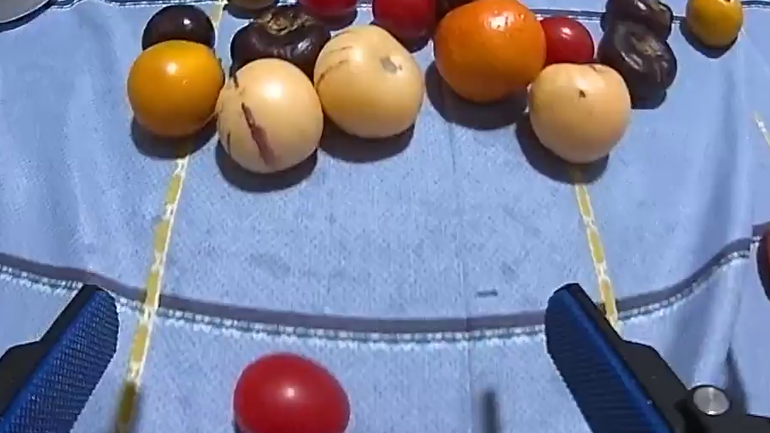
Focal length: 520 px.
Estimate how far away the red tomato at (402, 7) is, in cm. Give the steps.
Physical size ≈ 2.8 cm
Edges: (373, 7), (436, 7)
Size in the image = 436 − 373 = 63 px
Depth = focal length × physical size ÷ size in the image = 520 × 2.8 ÷ 63 = 23.1 cm
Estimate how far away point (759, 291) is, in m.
0.155
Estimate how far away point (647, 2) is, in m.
0.234
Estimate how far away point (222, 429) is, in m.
0.137
